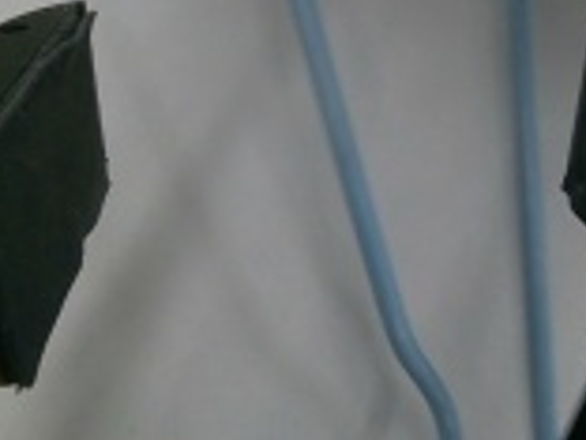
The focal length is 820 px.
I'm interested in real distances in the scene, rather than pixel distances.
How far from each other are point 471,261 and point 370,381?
0.111ft

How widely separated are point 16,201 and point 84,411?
0.08 m

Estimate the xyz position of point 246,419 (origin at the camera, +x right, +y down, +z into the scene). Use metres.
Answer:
(-0.009, 0.037, 0.158)

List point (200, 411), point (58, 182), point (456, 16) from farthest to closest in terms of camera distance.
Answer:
point (456, 16)
point (200, 411)
point (58, 182)

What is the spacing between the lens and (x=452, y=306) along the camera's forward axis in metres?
0.17

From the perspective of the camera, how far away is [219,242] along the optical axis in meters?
0.16

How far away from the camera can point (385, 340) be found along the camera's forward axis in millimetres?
167

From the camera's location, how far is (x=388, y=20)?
0.589ft

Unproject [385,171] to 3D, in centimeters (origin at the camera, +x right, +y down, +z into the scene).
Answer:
(2.0, -1.1, 17.4)

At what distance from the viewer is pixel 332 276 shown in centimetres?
16.7

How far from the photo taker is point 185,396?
0.16 m

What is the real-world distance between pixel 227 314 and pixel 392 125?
5.4cm

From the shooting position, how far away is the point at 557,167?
0.606 ft

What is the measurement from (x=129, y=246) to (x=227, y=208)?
2.1cm

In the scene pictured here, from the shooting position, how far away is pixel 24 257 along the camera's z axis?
83 mm

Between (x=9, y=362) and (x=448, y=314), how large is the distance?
0.355 ft

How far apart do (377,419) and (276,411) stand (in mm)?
20

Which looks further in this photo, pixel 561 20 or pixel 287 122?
pixel 561 20

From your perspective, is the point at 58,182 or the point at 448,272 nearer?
the point at 58,182

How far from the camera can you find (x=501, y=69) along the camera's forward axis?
0.18 metres

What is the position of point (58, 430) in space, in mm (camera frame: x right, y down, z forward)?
(-42, 37, 149)

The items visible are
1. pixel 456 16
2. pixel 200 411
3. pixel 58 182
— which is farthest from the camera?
pixel 456 16

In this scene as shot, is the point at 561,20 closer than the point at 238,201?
No
